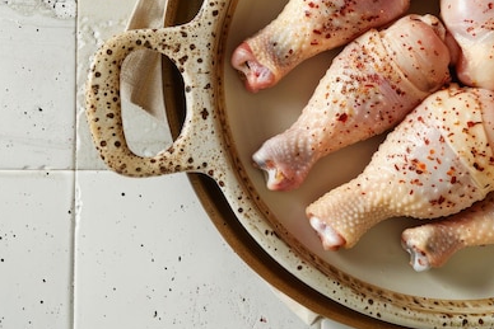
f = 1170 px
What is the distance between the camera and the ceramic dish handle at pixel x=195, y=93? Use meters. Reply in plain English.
The camera is separated from the ceramic dish handle at pixel x=195, y=93 by 0.653 m.

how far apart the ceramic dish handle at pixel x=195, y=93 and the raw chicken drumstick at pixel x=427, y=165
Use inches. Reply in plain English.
The Euclidean distance from the ceramic dish handle at pixel x=195, y=93 to the raw chicken drumstick at pixel x=427, y=165 measures 5.4 in.

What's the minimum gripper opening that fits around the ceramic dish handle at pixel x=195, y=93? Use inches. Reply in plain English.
Measured across, the ceramic dish handle at pixel x=195, y=93 comes to 3.3 in.

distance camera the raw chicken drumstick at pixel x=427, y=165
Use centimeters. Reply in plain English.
The camera sees the raw chicken drumstick at pixel x=427, y=165 at a depth of 65.5 cm.

